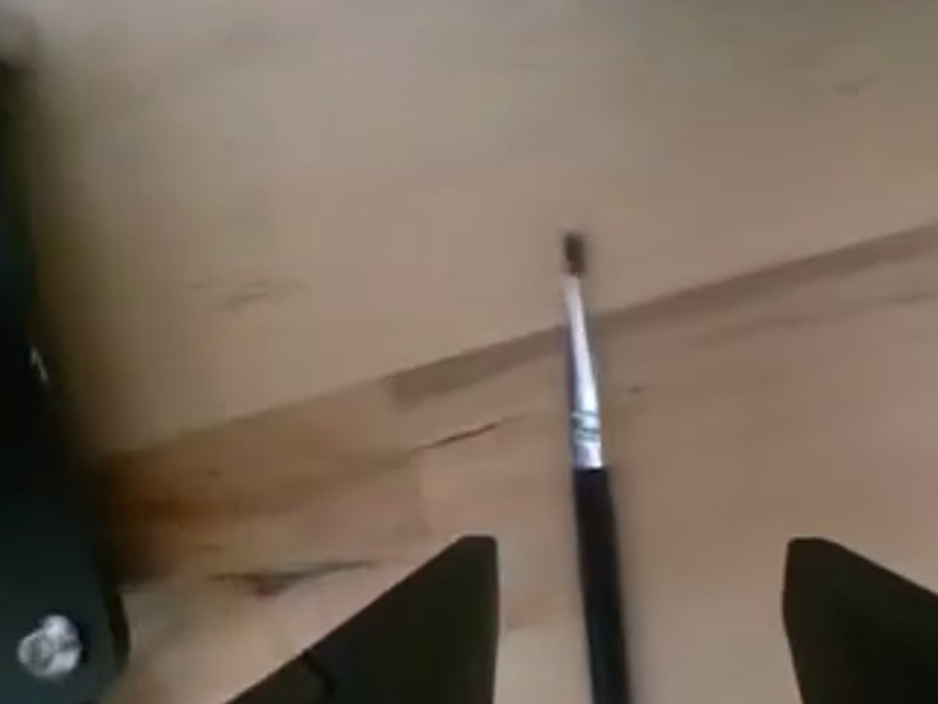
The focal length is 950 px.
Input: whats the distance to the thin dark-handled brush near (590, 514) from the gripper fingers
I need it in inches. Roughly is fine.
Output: 2
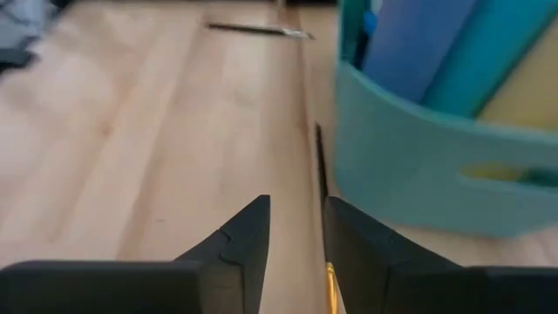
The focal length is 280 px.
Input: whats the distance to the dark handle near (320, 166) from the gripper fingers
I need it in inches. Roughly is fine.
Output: 5
